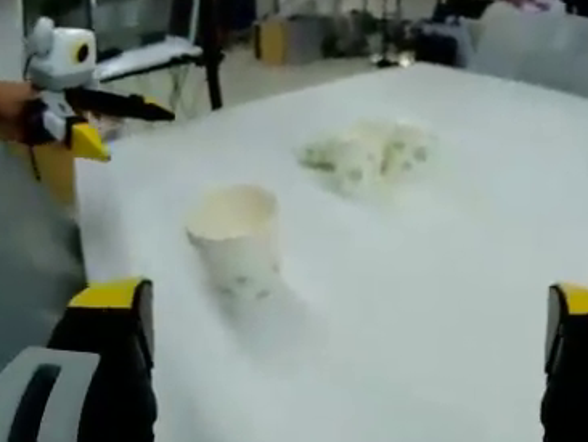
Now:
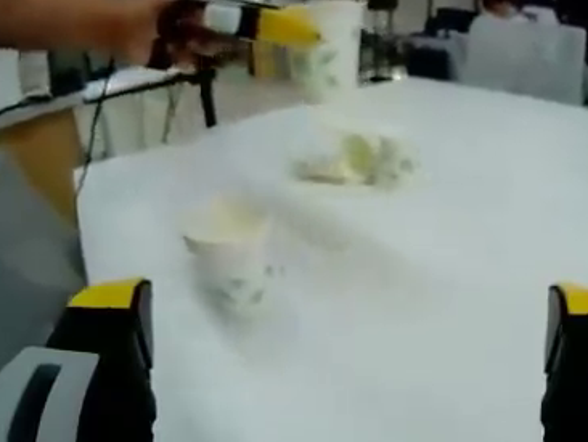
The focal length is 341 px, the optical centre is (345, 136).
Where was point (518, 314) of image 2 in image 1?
[528, 315]
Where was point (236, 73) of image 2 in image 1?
[243, 55]
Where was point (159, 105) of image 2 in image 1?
[164, 85]
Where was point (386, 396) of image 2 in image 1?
[394, 399]
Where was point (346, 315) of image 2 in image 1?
[353, 313]
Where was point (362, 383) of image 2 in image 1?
[369, 385]
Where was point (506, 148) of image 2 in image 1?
[517, 140]
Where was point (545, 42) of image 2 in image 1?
[560, 35]
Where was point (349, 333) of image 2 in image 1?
[357, 332]
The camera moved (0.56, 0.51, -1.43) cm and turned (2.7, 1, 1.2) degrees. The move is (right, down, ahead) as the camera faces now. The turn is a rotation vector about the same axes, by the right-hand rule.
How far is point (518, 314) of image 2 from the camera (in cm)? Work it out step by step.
Same point in image 1: (528, 315)
Lens distortion: too large to triangulate
Depth by eye ≈ 24.3 cm
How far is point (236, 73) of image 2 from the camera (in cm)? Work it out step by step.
Same point in image 1: (243, 55)
Lens distortion: small
Corrected for the turn = (243, 55) rotated by (-2.7, -1, -1.2) degrees = (236, 74)
Disparity in y = 74 - 73 = 1 px, too small to triangulate
Depth by eye ≈ 561.0 cm
